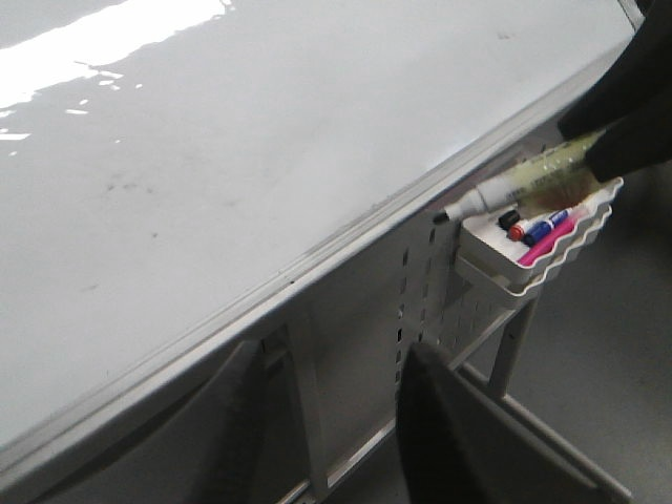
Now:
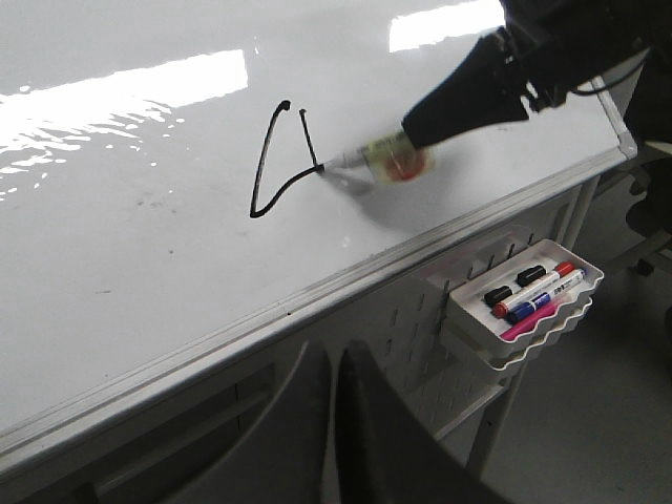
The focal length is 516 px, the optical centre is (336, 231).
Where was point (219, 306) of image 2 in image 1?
[216, 286]
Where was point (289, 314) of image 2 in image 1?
[292, 282]
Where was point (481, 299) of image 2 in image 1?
[495, 223]
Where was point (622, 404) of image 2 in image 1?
[642, 297]
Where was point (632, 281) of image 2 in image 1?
[649, 174]
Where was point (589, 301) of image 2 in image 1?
[608, 210]
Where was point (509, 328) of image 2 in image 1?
[527, 251]
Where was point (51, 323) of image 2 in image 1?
[38, 333]
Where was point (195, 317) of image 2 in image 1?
[192, 302]
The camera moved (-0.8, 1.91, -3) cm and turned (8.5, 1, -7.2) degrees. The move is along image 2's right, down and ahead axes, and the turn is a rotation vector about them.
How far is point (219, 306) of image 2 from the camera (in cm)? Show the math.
Same point in image 1: (216, 286)
Lens distortion: small
With the camera's turn undone = (216, 286) rotated by (-8.5, -1, 7.2) degrees = (192, 349)
Shift in y = 349 − 306 = 43 px
Pixels from centre = 349 − 231 = 118 px
Depth = (focal length × move down − pixels from centre × move ahead) ÷ shift = (516 × 1.91 − 118 × (-3)) ÷ 43 = (985.56 − (-354)) ÷ 43 = 1339.56 ÷ 43 = 31.2 cm
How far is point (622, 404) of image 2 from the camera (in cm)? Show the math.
Same point in image 1: (642, 297)
Lens distortion: small
With the camera's turn undone = (642, 297) rotated by (-8.5, -1, 7.2) degrees = (625, 415)
Shift in y = 415 − 404 = 11 px
Pixels from centre = 415 − 231 = 184 px
Depth = (focal length × move down − pixels from centre × move ahead) ÷ shift = (516 × 1.91 − 184 × (-3)) ÷ 11 = (985.56 − (-552)) ÷ 11 = 1537.56 ÷ 11 = 139.8 cm
